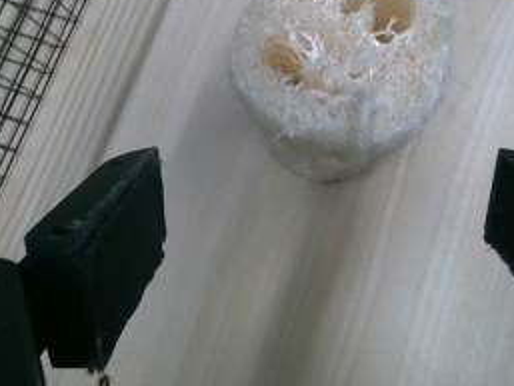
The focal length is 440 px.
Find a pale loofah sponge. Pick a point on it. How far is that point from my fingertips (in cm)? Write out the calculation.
Where the fingertips would meet: pixel (325, 175), depth ~ 11.4 cm
Pale loofah sponge: pixel (339, 55), depth ~ 11.3 cm
Forward = object depth - fingertip depth = 11.3 - 11.4 = -0.1 cm
Right of the fingertips ~ 0.4 cm
Down from the fingertips ~ -3.1 cm
Total distance = sqrt(forward**2 + right**2 + down**2) = sqrt((-0.1)**2 + 0.4**2 + (-3.1)**2) = 3.1 cm
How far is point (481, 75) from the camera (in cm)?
19.5
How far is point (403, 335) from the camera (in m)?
0.176
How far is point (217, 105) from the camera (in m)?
0.196
